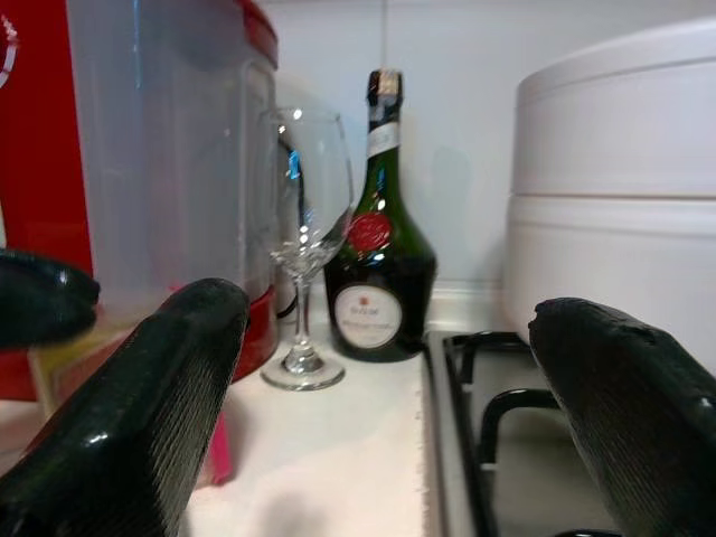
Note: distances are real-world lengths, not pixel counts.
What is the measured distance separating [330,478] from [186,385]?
19.3 cm

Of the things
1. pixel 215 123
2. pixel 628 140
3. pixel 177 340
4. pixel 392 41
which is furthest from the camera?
pixel 392 41

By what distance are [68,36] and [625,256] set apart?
0.325 metres

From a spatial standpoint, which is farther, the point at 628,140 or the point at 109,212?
the point at 109,212

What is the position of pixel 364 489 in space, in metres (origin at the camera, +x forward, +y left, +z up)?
(0.226, -0.004, -0.113)

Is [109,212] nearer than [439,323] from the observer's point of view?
Yes

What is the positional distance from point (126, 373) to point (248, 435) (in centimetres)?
23.5

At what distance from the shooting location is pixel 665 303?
211 mm

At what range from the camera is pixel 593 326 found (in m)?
0.080

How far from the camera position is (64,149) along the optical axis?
0.267 m

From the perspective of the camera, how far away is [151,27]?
267 millimetres

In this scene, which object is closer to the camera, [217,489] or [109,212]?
[217,489]

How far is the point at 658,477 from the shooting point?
6.5 centimetres

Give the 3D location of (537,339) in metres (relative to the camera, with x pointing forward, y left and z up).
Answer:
(0.099, -0.040, -0.017)

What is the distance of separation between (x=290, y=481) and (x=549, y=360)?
0.594ft

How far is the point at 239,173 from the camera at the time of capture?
32.8 centimetres

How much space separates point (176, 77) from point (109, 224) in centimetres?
10.1

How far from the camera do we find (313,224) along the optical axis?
0.337 metres

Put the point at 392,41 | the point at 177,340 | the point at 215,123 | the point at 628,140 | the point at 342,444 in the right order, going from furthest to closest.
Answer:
the point at 392,41
the point at 215,123
the point at 342,444
the point at 628,140
the point at 177,340

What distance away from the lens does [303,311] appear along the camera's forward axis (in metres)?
0.360

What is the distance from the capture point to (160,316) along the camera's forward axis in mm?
74

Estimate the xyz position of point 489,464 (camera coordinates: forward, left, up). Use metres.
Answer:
(0.231, -0.068, -0.103)

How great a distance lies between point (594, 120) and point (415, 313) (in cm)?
21.1
